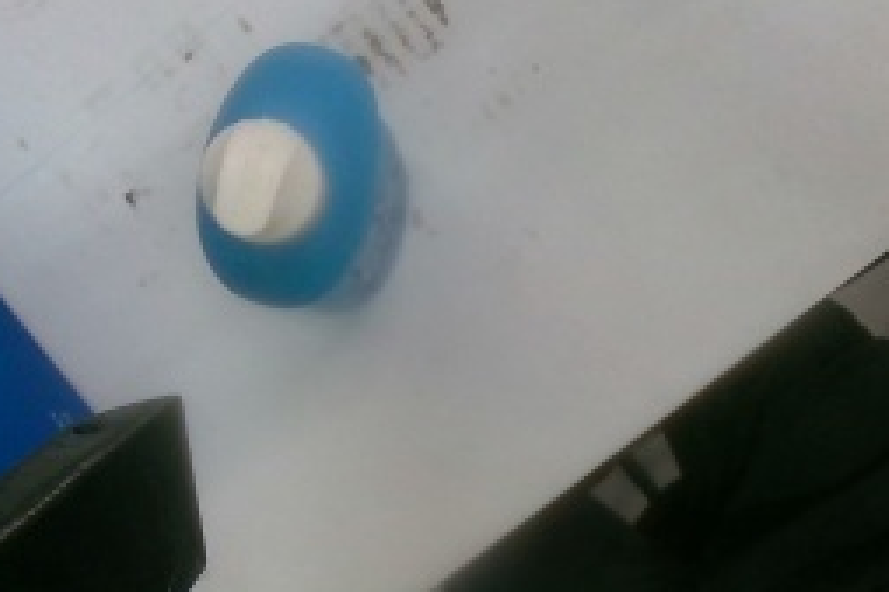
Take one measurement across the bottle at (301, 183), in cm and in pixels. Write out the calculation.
Real size ≈ 7.9 cm
Opposite edges: (301, 47), (301, 303)
Size in the image = 303 − 47 = 256 px
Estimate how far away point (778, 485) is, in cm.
54.7
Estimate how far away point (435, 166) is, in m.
0.39
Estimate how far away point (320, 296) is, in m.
0.24
